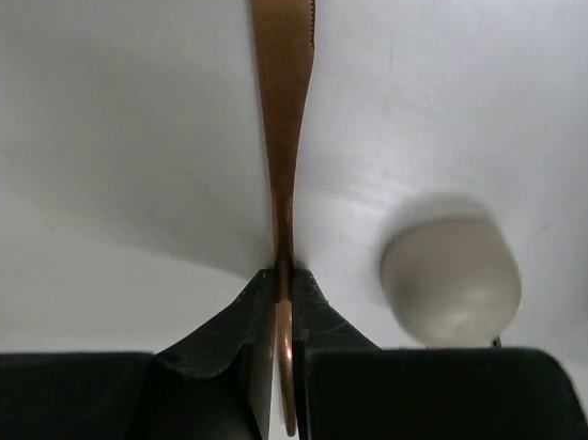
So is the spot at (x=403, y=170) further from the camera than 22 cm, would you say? no
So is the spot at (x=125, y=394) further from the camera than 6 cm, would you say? no
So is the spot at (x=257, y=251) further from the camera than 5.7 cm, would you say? yes
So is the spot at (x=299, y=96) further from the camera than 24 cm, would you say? no
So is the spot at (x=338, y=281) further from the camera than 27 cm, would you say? no
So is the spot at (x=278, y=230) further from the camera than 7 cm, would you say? yes
